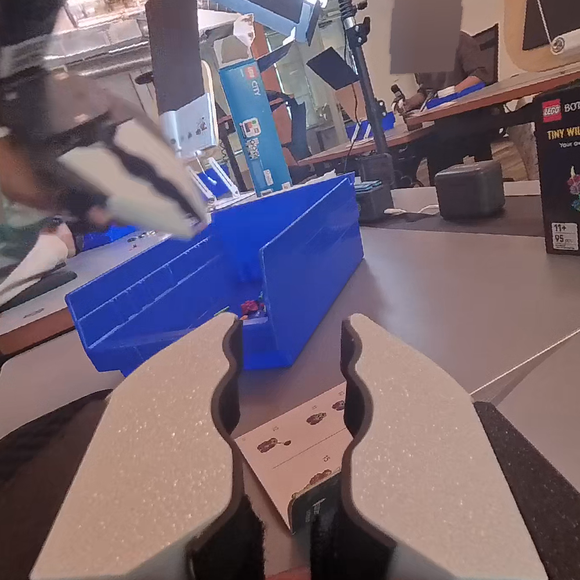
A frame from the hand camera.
Measured from the camera, point [448, 468] is 3 in away.
In terms of distance to the camera, between the bin @ [284, 262] and the booklet @ [302, 437] the larger belongs to the bin.
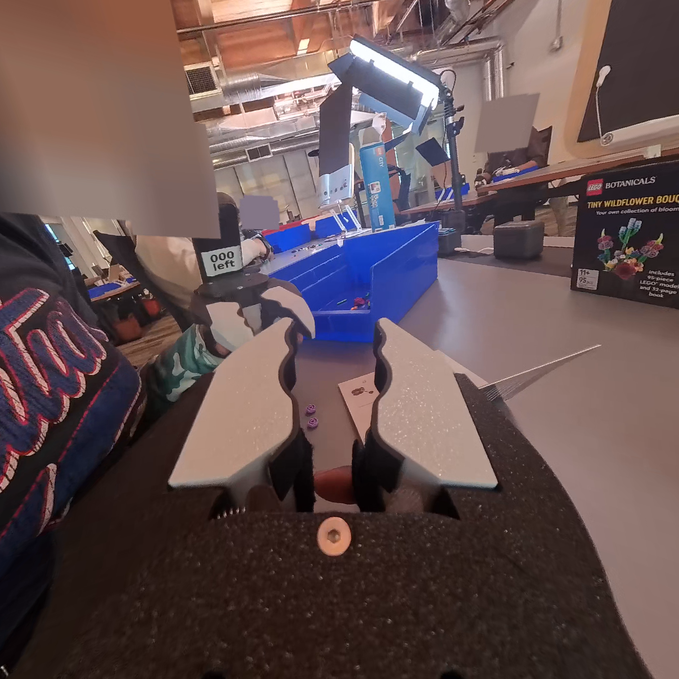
Measured from the camera, the blue plastic bin @ [400, 264] is 15 in away.
In terms of distance to the camera, between point [450, 57] and point [6, 352] the larger belongs to point [450, 57].
